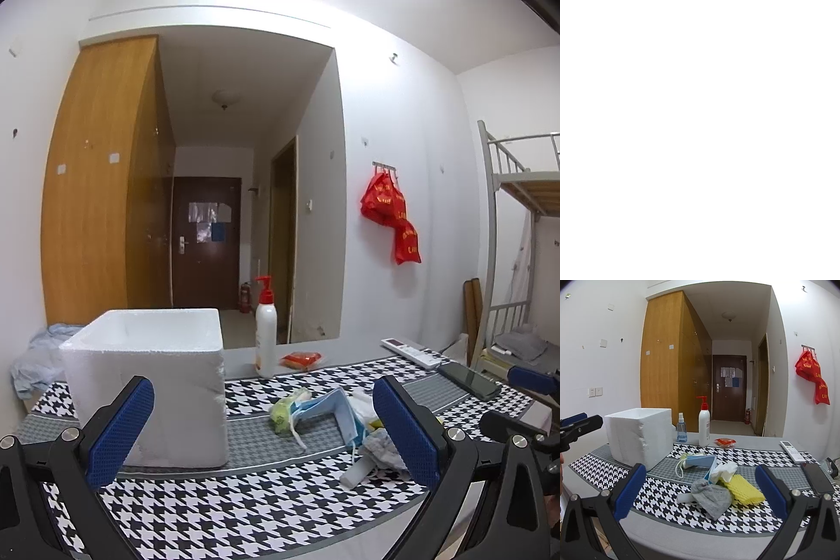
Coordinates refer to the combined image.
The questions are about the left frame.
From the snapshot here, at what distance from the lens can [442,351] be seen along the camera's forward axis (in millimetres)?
1799

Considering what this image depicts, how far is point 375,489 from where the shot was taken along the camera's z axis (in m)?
0.220

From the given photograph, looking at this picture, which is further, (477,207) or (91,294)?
(477,207)

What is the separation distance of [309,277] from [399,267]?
0.705 metres

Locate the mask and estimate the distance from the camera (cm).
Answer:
[326,410], 36.9 cm

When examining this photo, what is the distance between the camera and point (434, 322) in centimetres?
191.0

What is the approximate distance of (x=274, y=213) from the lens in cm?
295.3

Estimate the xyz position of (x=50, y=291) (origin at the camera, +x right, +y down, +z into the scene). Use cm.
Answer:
(-136.6, 3.8, 114.4)

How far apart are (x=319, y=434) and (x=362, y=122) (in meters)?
1.817

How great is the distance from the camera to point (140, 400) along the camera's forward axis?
0.293 feet

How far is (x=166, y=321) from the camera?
0.370 metres

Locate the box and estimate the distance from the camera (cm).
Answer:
[157,380], 22.4 cm

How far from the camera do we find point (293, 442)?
0.314 metres

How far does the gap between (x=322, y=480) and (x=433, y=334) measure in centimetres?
209.0

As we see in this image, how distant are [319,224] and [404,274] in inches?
27.83

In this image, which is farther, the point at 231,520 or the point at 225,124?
the point at 225,124

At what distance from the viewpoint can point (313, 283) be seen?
1983 mm

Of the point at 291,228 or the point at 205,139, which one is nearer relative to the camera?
the point at 291,228

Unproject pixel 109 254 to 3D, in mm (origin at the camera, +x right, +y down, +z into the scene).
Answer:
(-941, -162, 1254)
